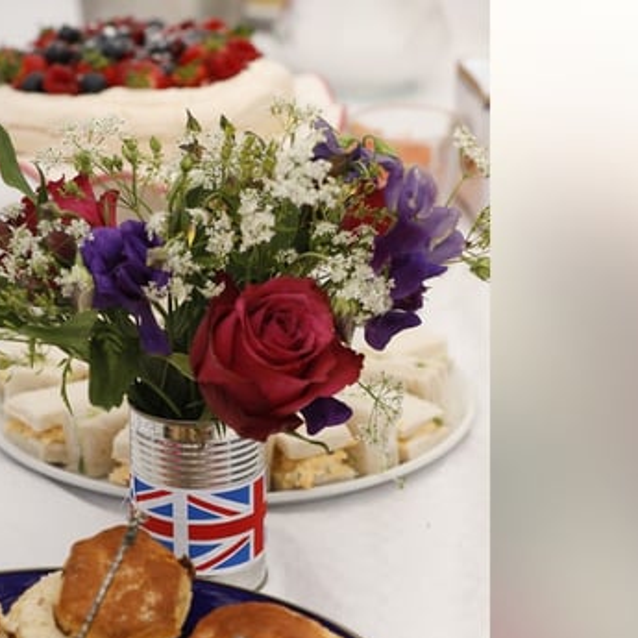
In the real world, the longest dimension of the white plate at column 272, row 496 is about 0.28 m.
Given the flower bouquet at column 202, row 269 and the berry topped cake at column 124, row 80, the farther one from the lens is the berry topped cake.
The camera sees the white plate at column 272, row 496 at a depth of 1.42 m.
